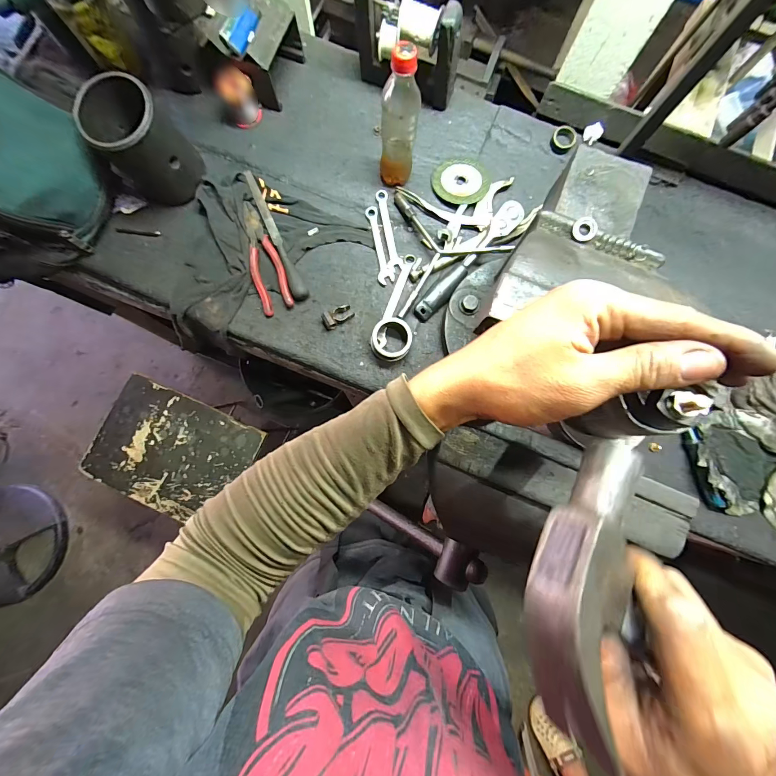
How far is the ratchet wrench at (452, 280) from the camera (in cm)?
54.6
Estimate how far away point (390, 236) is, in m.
0.562
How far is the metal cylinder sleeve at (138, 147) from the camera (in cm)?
51.1
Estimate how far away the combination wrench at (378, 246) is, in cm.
56.5
